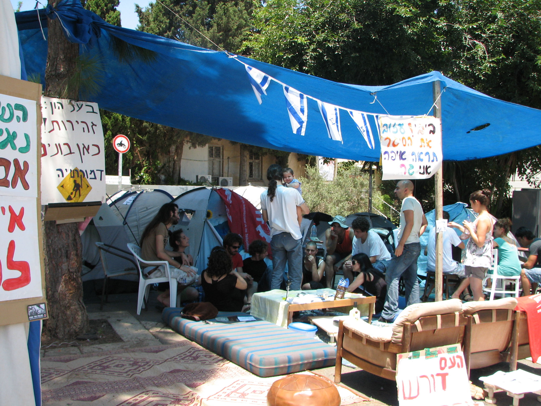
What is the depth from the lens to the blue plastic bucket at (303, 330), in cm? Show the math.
Edges: (288, 324), (315, 334)
Actual span parallel to the image plane ≈ 27.7 cm
Span in the image = sqrt((315 - 288)^2 + (334 - 324)^2) = 29 px
Focal length ≈ 440 px
Depth = focal length * actual span / span in the image = 440 * 27.7 / 29 = 420.3 cm
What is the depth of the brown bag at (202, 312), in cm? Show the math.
Edges: (181, 314), (217, 309)
Actual span parallel to the image plane ≈ 36.9 cm
Span in the image = sqrt((217 - 181)^2 + (314 - 309)^2) = 36 px
Depth = focal length * actual span / span in the image = 440 * 36.9 / 36 = 451.0 cm
